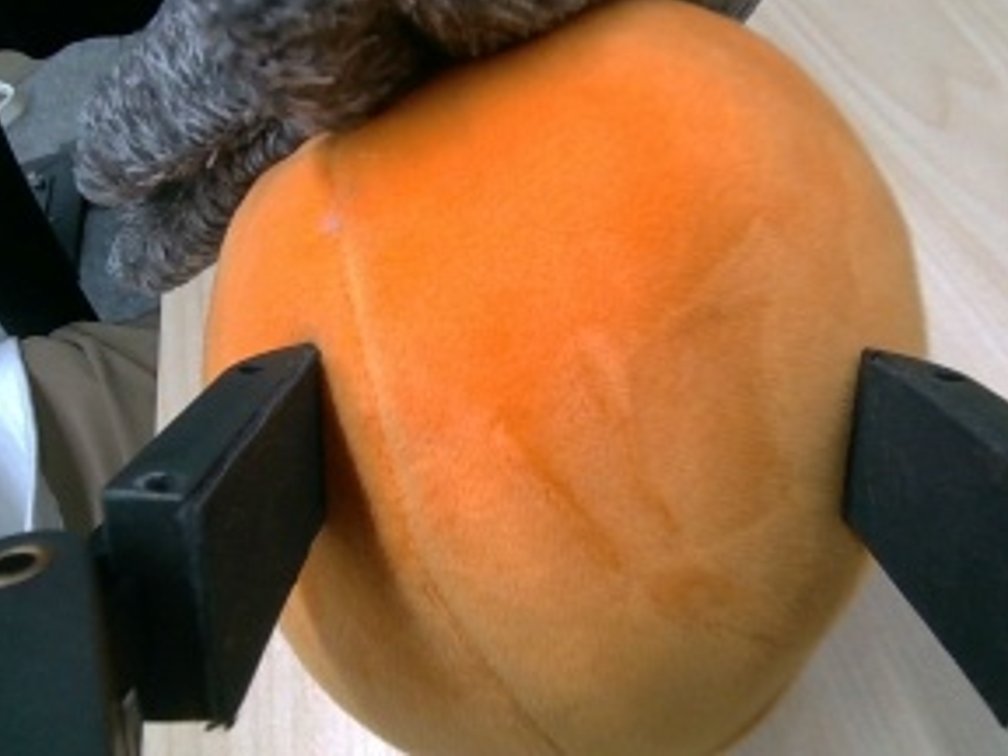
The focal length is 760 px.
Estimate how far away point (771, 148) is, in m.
0.102
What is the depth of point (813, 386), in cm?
8.9
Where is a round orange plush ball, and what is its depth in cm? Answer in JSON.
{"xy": [586, 260], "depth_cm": 9.6}
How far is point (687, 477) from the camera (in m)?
0.100
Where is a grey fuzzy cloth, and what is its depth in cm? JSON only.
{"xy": [323, 8], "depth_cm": 10.1}
